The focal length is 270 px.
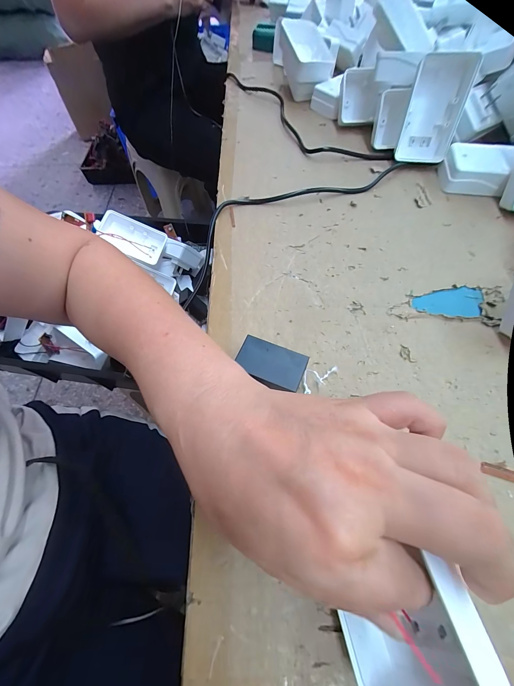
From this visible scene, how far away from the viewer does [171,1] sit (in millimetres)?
608

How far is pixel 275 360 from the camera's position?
0.636ft

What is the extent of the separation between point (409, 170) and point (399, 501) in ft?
1.223

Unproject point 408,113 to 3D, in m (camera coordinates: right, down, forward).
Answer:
(0.166, -0.251, 0.297)

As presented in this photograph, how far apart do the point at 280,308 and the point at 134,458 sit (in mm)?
258

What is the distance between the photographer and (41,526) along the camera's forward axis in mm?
234

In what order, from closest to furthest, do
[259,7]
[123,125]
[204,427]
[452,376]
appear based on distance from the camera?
[204,427], [452,376], [259,7], [123,125]

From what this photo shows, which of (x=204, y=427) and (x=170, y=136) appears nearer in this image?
(x=204, y=427)

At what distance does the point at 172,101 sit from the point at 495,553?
98.7cm

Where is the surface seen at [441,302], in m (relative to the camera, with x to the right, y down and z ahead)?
(0.159, -0.035, 0.234)

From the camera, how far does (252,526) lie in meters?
0.094

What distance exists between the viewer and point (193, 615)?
0.141m

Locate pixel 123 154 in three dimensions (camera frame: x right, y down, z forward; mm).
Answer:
(-755, -1067, 1535)

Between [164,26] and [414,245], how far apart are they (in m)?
0.801

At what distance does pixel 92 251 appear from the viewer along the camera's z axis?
205 mm

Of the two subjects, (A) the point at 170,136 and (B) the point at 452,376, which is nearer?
(B) the point at 452,376

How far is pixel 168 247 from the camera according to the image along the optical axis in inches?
17.18

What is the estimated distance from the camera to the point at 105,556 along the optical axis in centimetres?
29.9

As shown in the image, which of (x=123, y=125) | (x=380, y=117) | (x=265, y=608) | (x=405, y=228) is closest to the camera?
(x=265, y=608)

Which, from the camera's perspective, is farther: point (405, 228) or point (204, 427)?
point (405, 228)

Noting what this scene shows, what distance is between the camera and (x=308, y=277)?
25.0 cm

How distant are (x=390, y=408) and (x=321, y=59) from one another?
19.26 inches

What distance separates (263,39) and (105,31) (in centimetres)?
38.3
